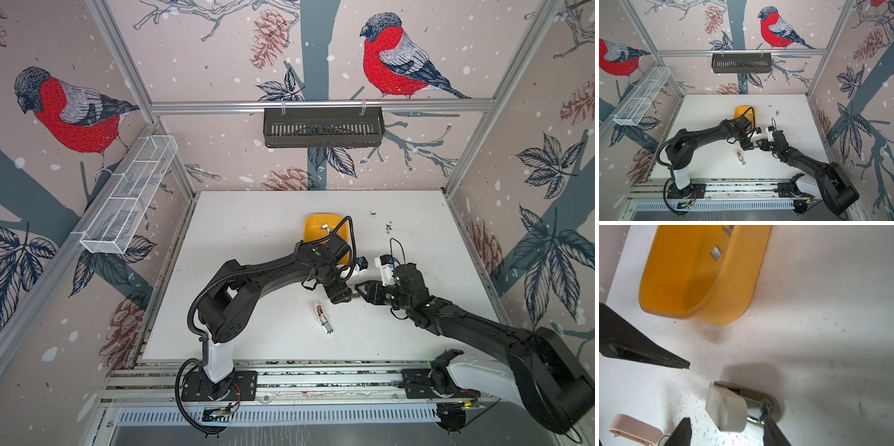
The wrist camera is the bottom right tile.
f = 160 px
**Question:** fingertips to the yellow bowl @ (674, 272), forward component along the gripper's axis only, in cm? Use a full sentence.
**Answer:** Along the gripper's pointing direction, the yellow bowl @ (674, 272) lies ahead of the fingertips by 20.3 centimeters.

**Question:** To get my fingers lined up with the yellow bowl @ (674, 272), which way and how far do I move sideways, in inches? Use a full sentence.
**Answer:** Measured sideways from the fingers, the position of the yellow bowl @ (674, 272) is 3.2 inches left.

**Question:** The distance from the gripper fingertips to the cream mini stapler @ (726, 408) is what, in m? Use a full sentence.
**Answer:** The separation between the fingertips and the cream mini stapler @ (726, 408) measures 0.010 meters.

